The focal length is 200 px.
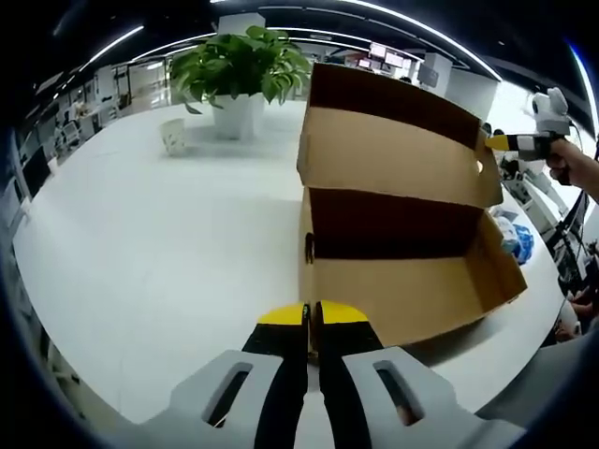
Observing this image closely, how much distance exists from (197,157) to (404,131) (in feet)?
1.39

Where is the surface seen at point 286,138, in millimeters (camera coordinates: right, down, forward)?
(-57, -210, 503)

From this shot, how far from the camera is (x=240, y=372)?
50mm

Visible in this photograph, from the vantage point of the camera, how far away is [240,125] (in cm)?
45.0

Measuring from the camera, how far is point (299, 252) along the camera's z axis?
0.23 metres

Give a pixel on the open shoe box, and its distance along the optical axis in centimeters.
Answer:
(402, 281), 21.9 centimeters

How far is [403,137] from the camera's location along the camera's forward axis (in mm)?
234

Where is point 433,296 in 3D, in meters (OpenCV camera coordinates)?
(0.161, 0.102, 0.201)

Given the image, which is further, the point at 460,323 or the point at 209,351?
the point at 460,323

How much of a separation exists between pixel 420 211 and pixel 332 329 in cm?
19.3

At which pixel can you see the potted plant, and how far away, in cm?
[238, 71], 31.9 cm

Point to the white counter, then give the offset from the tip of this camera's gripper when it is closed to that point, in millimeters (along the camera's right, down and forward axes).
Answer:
(139, 244), offset (-248, -9, 90)

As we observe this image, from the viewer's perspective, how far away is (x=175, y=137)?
1.220 ft

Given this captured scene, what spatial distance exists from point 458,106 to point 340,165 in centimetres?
22.9

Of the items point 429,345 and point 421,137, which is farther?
point 421,137

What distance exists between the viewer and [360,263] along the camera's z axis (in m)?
0.23

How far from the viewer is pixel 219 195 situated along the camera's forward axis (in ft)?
1.02

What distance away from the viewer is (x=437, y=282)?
0.712ft

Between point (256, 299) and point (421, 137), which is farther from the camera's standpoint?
point (421, 137)

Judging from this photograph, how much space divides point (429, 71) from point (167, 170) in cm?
402.7
